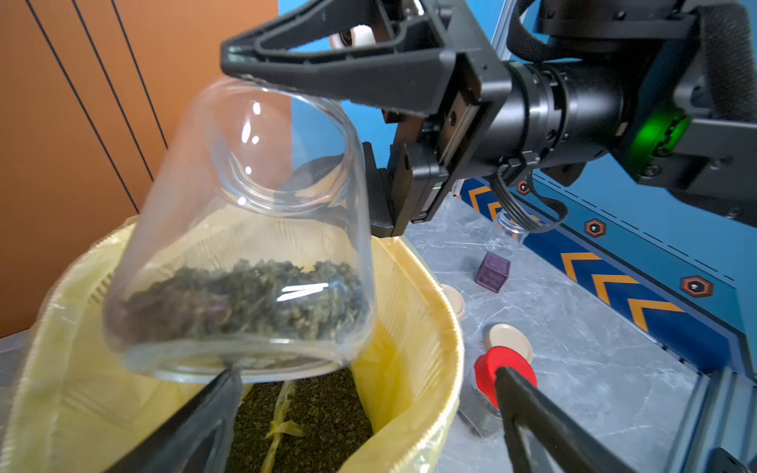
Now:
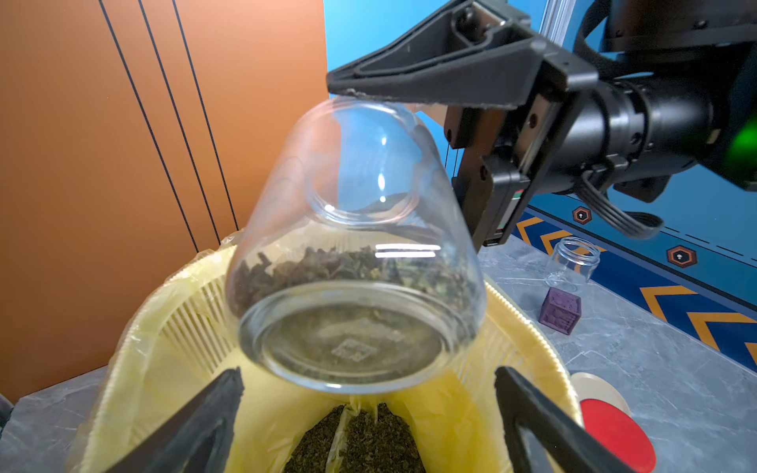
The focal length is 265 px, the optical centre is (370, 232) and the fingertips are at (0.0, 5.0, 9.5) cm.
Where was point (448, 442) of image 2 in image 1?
[380, 385]
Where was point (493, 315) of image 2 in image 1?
[416, 283]
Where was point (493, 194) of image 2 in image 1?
[413, 186]
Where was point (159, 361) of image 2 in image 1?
[90, 326]
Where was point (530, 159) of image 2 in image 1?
[451, 153]
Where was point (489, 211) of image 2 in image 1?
[410, 199]
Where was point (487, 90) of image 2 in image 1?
[397, 96]
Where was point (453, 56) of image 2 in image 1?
[363, 50]
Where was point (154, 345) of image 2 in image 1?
[83, 312]
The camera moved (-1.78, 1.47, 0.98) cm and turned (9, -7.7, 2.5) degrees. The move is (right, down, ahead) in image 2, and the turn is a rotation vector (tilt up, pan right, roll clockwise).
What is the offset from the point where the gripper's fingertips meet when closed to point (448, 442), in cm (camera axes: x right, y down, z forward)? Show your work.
Match in image 1: (380, 385)
Lens distortion: small, but non-square pixels can throw off triangulation
Depth by eye ≈ 27.1 cm
Right of the camera ≈ 8.1 cm
Down from the camera ≈ 20.2 cm
Offset = (right, down, depth) − fingertips = (8.1, 20.2, 27.1) − (0.0, 5.0, 9.5) = (8.1, 15.2, 17.6) cm
If I closed now, would that point be between the fingertips? no
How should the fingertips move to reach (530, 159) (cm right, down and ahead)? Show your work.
Match in image 1: (451, 153)
Lens distortion: small
Without the rotation = (451, 153) rotated by (-9, 7.7, -2.5) degrees = (485, 190)
Disparity in x = 485 − 530 = -45 px
Pixels from centre = 485 − 370 = 115 px
Depth = (focal length × move right − pixels from centre × move ahead) / disparity = (265 × (-1.78) − 115 × 0.98) / (-45) = (-471.7 − 112.7) / (-45) = -584.4 / (-45) = 13.0 cm
Right of the camera ≈ 7.9 cm
Down from the camera ≈ -3.4 cm
Offset = (right, down, depth) − fingertips = (7.9, -3.4, 13.0) − (0.0, 5.0, 9.5) = (7.9, -8.4, 3.5) cm
If I closed now, would that point be between the fingertips? no
